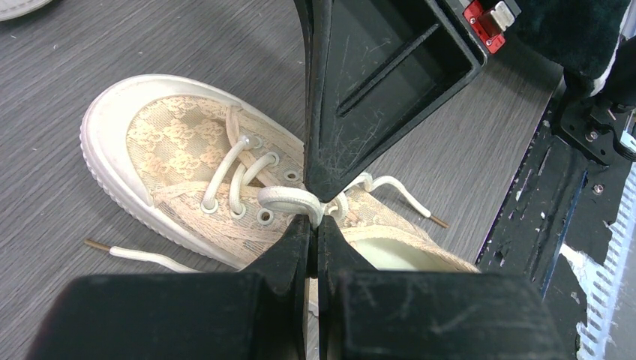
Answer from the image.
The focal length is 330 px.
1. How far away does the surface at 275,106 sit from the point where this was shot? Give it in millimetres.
Around 255 mm.
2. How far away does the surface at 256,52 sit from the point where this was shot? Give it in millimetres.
Around 264 mm.
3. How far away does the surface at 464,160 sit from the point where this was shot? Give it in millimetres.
Around 287 mm.
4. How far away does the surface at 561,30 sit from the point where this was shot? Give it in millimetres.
Around 265 mm.
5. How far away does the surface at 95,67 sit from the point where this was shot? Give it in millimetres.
Around 227 mm.
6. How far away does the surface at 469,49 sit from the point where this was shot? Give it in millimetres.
Around 120 mm.
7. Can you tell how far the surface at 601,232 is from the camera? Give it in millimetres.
Around 297 mm.
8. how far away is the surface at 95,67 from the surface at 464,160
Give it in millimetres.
Around 300 mm.
